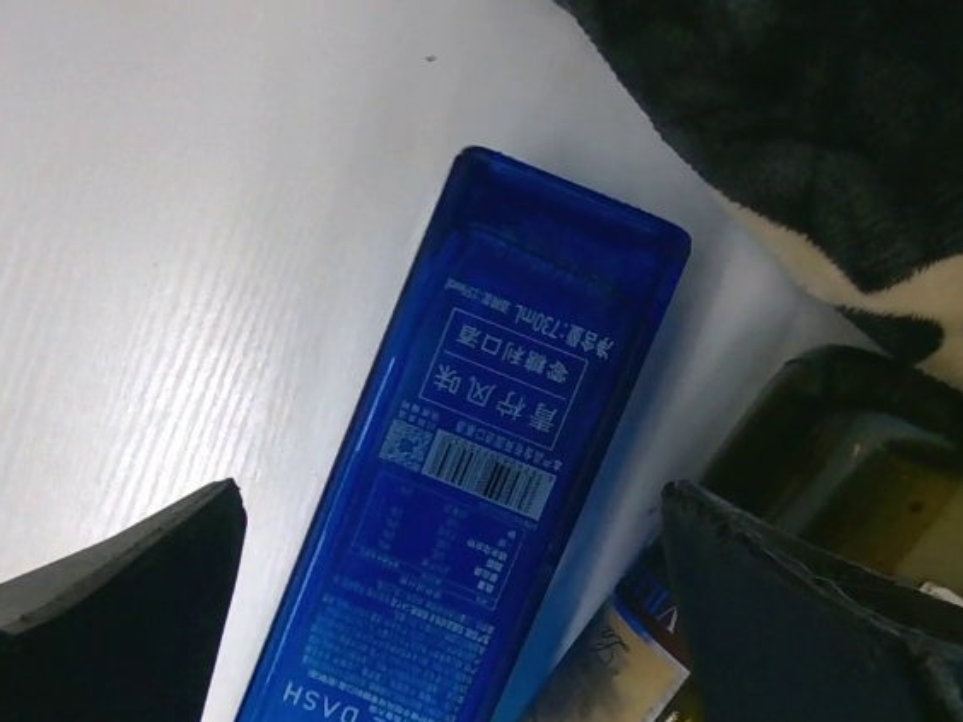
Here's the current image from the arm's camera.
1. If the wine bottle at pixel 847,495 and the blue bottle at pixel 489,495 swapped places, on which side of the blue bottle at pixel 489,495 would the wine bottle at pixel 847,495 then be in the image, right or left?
left
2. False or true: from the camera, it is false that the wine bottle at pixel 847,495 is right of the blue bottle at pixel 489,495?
false
